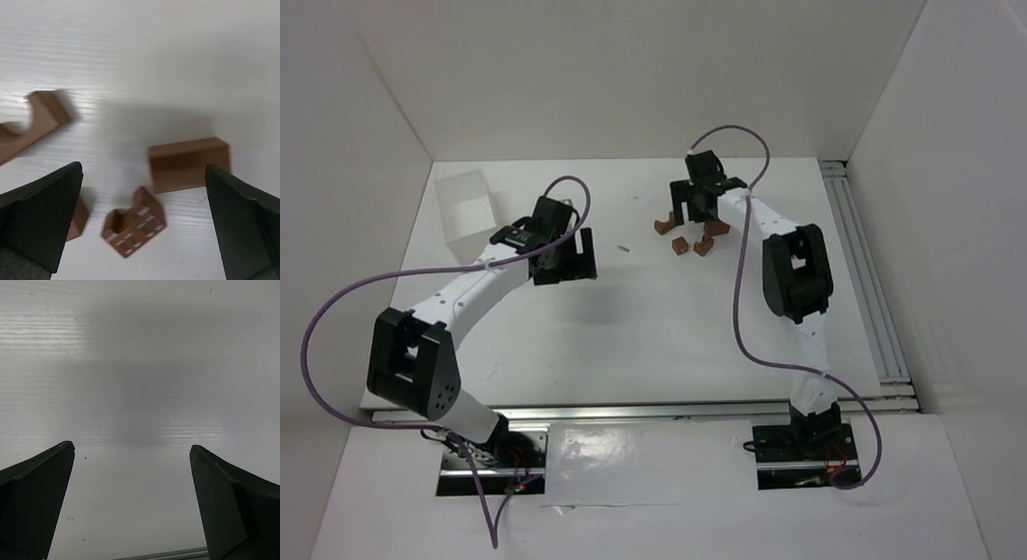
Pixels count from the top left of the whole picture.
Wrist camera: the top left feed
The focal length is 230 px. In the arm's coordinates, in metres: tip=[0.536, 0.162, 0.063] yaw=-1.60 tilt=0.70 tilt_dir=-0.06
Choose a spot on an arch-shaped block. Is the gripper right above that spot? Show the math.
Arch-shaped block: at (23, 141)
Where the gripper would land: (143, 152)
Error right in the image ≈ -0.083 m
Error up in the image ≈ 0.016 m
Image right, in the arm's axes = (cos(yaw), sin(yaw)) = (cos(-1.60), sin(-1.60)) = (-0.029, -1.000)
Image up, in the arm's axes = (-sin(yaw), cos(yaw)) = (1.000, -0.029)
Move = error right × image right + error up × image up = -0.083 × (-0.029, -1.000) + 0.016 × (1.000, -0.029) = (0.018, 0.083) m
Target = tip + move = (0.536, 0.162) + (0.018, 0.083) = (0.554, 0.245) m
Length of the move = √(0.018² + 0.083²) = 0.085 m
Lined up (within 0.02 m)? 0.085 ≥ 0.02, so no
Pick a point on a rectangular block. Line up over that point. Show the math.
Rectangular block: at (188, 164)
Where the gripper would land: (143, 152)
Error right in the image ≈ 0.034 m
Error up in the image ≈ -0.003 m
Image right, in the arm's axes = (cos(yaw), sin(yaw)) = (cos(-1.60), sin(-1.60)) = (-0.029, -1.000)
Image up, in the arm's axes = (-sin(yaw), cos(yaw)) = (1.000, -0.029)
Move = error right × image right + error up × image up = 0.034 × (-0.029, -1.000) + (-0.003) × (1.000, -0.029) = (-0.004, -0.034) m
Target = tip + move = (0.536, 0.162) + (-0.004, -0.034) = (0.532, 0.128) m
Length of the move = √((-0.004)² + (-0.034)²) = 0.034 m
Lined up already (within 0.02 m)? 0.034 ≥ 0.02, so no
